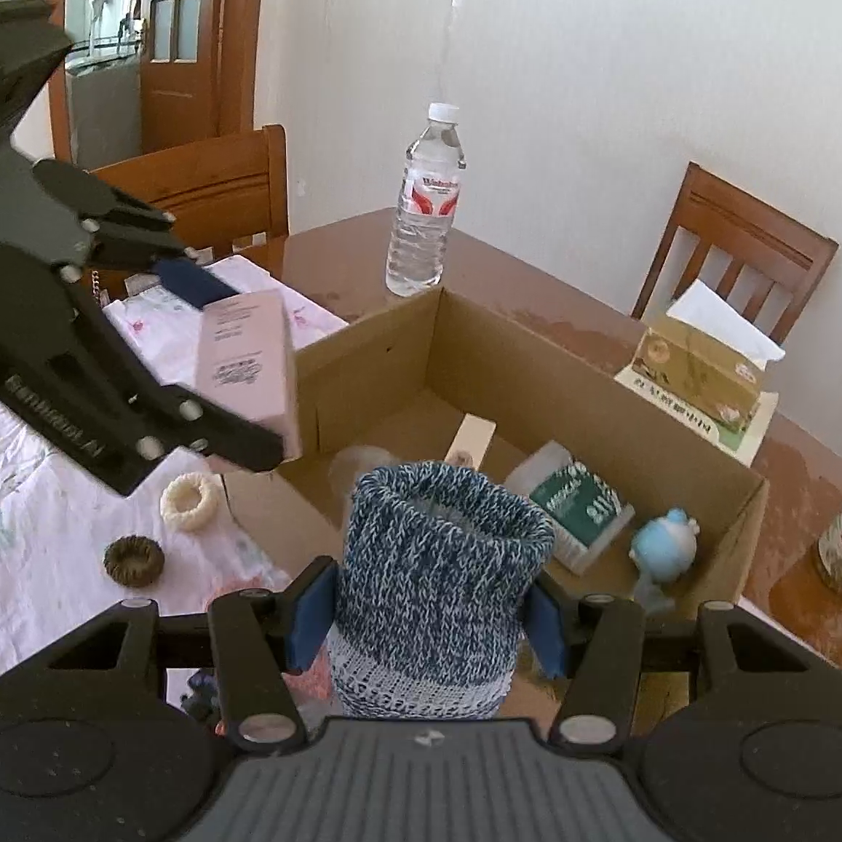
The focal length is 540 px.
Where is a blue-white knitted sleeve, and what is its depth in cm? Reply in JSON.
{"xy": [441, 573], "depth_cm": 11.4}
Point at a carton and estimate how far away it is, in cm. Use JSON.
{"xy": [521, 362], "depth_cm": 40.5}
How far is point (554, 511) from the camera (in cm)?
35.8
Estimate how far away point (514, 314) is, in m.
0.620
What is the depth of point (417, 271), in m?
0.584
